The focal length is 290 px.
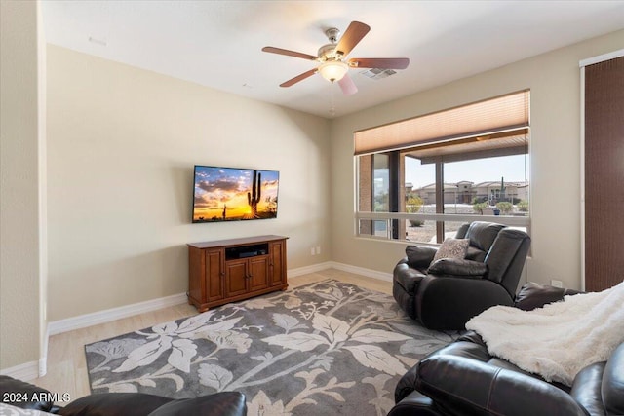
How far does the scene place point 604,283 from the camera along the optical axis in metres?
2.81

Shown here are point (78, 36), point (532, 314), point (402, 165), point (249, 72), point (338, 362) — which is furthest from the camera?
point (402, 165)

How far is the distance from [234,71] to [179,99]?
83 cm

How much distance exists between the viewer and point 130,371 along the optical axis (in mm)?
2195

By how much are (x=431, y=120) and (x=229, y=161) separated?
299cm

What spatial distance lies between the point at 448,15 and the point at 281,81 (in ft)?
6.82

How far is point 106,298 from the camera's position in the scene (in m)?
3.22

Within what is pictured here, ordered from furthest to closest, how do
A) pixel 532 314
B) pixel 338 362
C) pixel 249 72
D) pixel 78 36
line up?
pixel 249 72 → pixel 78 36 → pixel 338 362 → pixel 532 314

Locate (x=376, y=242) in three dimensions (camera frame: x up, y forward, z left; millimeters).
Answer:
(-570, 4805, -1083)

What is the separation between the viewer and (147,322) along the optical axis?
313 cm

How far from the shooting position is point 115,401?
3.29ft

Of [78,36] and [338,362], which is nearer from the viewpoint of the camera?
[338,362]

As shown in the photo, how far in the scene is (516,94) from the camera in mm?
3416

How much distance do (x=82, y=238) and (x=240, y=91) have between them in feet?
8.77

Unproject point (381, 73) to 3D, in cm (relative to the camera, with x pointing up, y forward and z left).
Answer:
(167, 357, -87)

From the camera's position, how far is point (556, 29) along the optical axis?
273cm

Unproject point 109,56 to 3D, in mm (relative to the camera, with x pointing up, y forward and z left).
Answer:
(1655, 3129, 2201)

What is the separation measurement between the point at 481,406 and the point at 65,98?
13.4ft

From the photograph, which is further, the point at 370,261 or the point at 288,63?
the point at 370,261

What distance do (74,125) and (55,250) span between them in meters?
1.32

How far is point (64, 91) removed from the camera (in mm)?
2973

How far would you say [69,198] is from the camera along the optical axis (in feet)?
9.85
